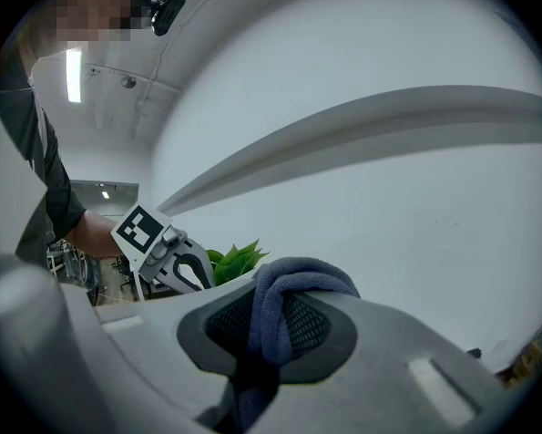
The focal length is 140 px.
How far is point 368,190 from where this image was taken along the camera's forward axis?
0.435 metres

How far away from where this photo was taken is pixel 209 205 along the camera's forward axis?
101.3 cm

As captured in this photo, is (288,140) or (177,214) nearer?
(288,140)

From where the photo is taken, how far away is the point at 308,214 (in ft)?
1.886

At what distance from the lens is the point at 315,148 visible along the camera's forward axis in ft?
1.766

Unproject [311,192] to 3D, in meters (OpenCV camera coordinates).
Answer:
(0.170, -0.102, 0.564)

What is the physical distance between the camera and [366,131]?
415 millimetres

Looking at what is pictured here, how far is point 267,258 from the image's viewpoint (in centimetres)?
71.2

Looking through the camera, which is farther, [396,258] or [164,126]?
[164,126]

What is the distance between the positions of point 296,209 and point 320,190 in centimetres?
13.4

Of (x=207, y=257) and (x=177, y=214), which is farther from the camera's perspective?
(x=177, y=214)

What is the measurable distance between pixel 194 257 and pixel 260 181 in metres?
0.562

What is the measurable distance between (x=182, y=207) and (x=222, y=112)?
1077mm

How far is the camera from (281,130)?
18.35 inches

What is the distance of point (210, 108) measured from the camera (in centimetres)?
75.1

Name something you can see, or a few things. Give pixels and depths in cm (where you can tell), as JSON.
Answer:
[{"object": "cloth", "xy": [280, 306]}, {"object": "plant", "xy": [235, 257], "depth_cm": 23.8}]

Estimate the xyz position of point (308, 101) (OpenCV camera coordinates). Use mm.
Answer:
(130, -402, 385)

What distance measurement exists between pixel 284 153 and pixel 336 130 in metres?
0.257
